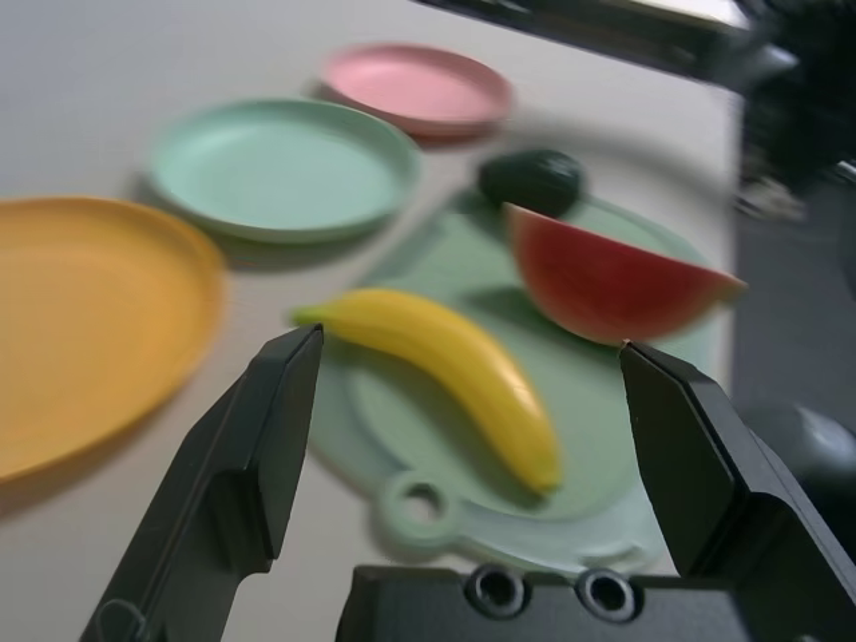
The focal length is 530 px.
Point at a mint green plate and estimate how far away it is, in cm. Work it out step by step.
Position in the image: (262, 170)
Edges: (151, 171), (417, 171)
Size in the image = 417 − 151 = 266 px
Actual size ≈ 18.8 cm
Distance from the camera = focal length × actual size ÷ size in the image = 530 × 18.8 ÷ 266 = 37.5 cm
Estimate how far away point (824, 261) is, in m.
1.898
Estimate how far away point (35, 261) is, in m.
0.309
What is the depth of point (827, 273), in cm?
184.2
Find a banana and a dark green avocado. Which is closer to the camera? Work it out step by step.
Banana: pixel (399, 324), depth ≈ 27.2 cm
Dark green avocado: pixel (537, 179), depth ≈ 39.5 cm
Compare the depths: 27.2 < 39.5
Closer: banana
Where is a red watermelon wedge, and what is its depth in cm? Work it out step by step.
Position in the image: (610, 290)
Edges: (594, 340), (625, 245)
Size in the image = √((625 − 594)² + (340 − 245)²) = 100 px
Actual size ≈ 5.7 cm
Distance from the camera = focal length × actual size ÷ size in the image = 530 × 5.7 ÷ 100 = 30.2 cm
